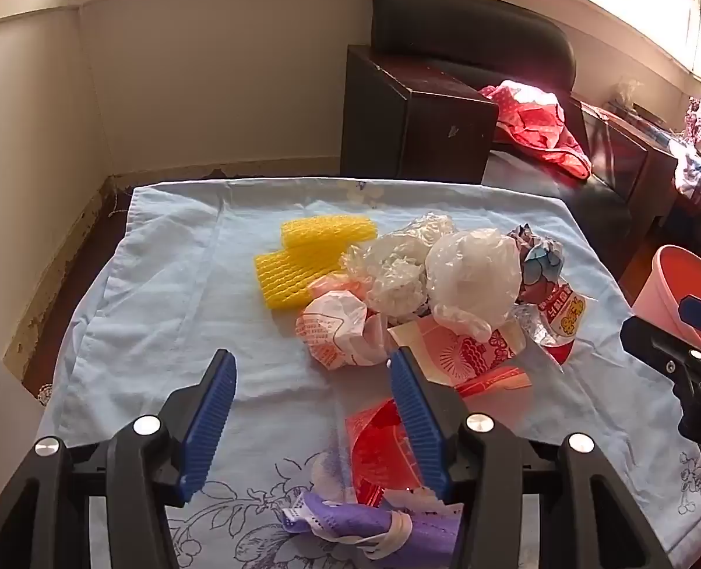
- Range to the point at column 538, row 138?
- 34.8 in
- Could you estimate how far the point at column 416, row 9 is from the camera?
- 33.2 in
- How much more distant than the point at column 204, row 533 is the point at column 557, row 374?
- 3.8 in
